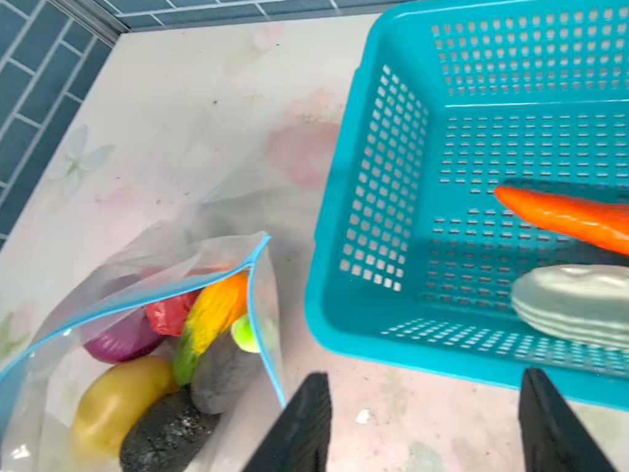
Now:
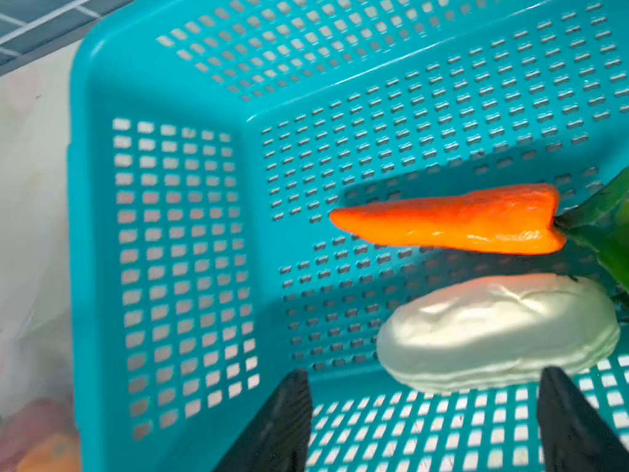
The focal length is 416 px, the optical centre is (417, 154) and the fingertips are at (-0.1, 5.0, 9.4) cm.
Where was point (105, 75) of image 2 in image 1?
[392, 35]
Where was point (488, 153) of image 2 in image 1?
out of view
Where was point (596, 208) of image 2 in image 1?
out of view
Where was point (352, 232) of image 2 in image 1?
[507, 207]
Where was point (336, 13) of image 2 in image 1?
[541, 56]
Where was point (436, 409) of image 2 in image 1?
[555, 346]
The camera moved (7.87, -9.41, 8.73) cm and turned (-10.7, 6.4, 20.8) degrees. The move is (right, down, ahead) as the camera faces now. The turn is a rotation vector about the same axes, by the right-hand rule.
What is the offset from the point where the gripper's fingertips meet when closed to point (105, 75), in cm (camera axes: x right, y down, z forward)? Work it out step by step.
In image 1: (392, 35)
Lens distortion: small
Without the rotation = (392, 35) rotated by (10.7, -6.4, -20.8) degrees = (283, -29)
Parallax in x = 283 - 105 = 178 px
Pixels from centre = 283 - 417 = -134 px
Depth = (focal length * move right - pixels from centre * move ahead) / parallax = (416 * 7.87 - (-134) * 8.73) / 178 = (3273.92 - (-1169.82)) / 178 = 4443.74 / 178 = 25.0 cm
Right of the camera ~ -18.9 cm
Down from the camera ~ -4.4 cm
Offset = (right, down, depth) - fingertips = (-18.9, -4.4, 25.0) - (-0.1, 5.0, 9.4) = (-18.8, -9.4, 15.6) cm
Would closing now pinch that exact spot? no
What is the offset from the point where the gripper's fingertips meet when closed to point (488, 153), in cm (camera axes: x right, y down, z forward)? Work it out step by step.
In image 1: out of view, so can't triangulate
Depth by eye ~ 26.2 cm
Right of the camera = (x - centre x) * depth / focal length = (488 - 417) * 26.2 / 416 = 4.5 cm
Down from the camera = (y - centre y) * depth / focal length = (153 - 154) * 26.2 / 416 = -0.1 cm
Offset = (right, down, depth) - fingertips = (4.5, -0.1, 26.2) - (-0.1, 5.0, 9.4) = (4.6, -5.1, 16.8) cm
Would closing now pinch that exact spot? no
